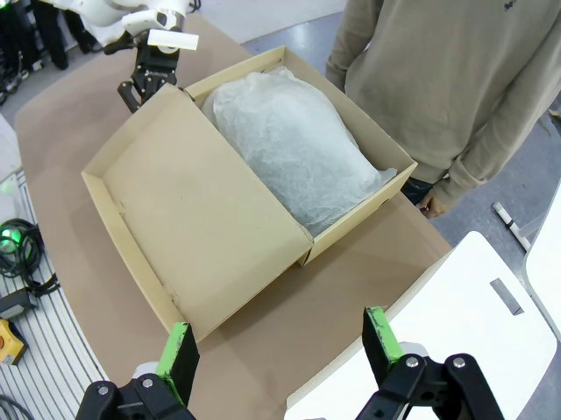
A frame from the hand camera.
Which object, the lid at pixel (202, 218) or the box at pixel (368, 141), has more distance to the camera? The box is farther.
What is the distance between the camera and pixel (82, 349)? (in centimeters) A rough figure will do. Its depth is about 52 cm.
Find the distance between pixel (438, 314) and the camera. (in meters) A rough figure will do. Depth: 0.39 m.
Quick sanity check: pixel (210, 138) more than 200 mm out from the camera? Yes
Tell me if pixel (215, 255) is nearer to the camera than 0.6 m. Yes
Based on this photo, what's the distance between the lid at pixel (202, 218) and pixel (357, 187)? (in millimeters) Roughly 220 mm.
